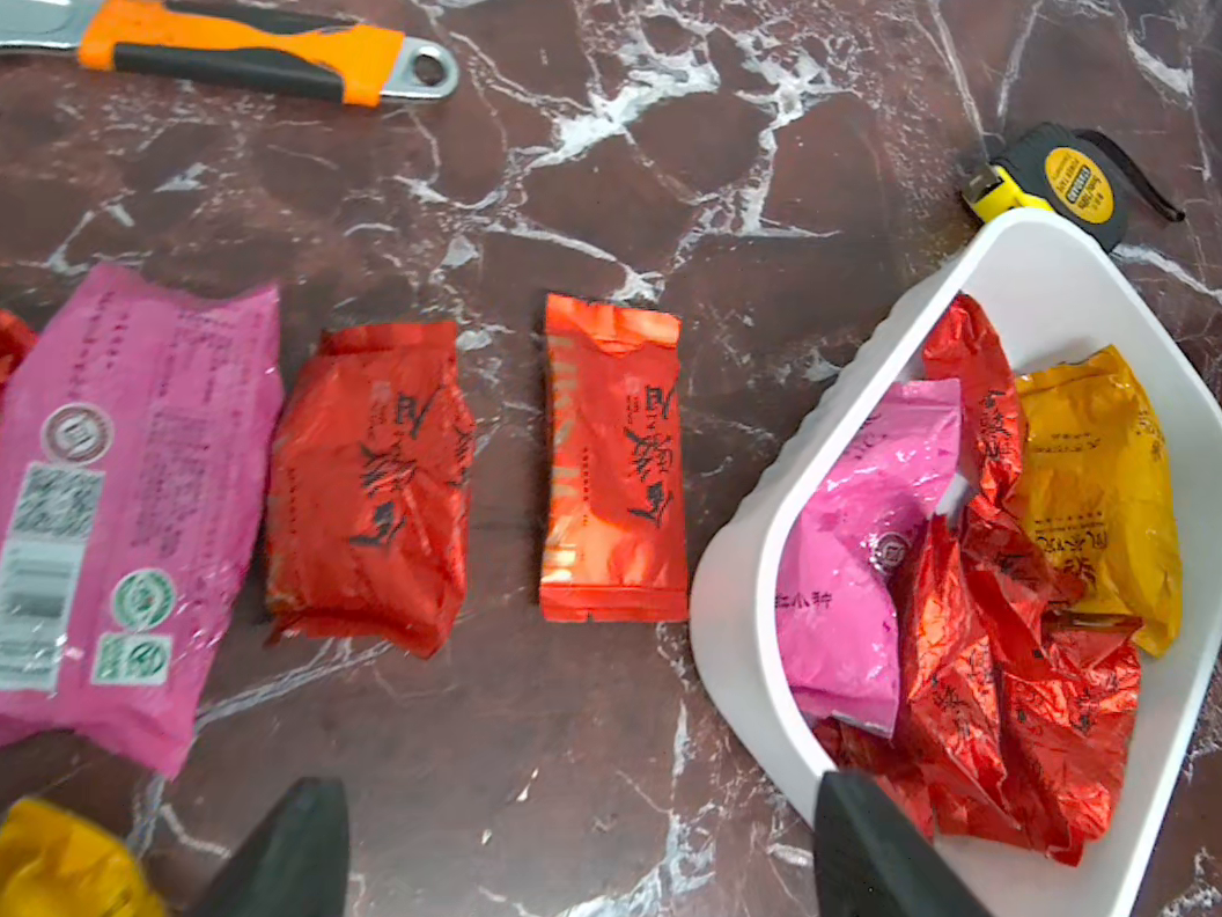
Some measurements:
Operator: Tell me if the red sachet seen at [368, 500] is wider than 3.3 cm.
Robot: Yes.
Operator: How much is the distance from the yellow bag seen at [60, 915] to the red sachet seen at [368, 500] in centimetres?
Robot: Approximately 10.3 cm.
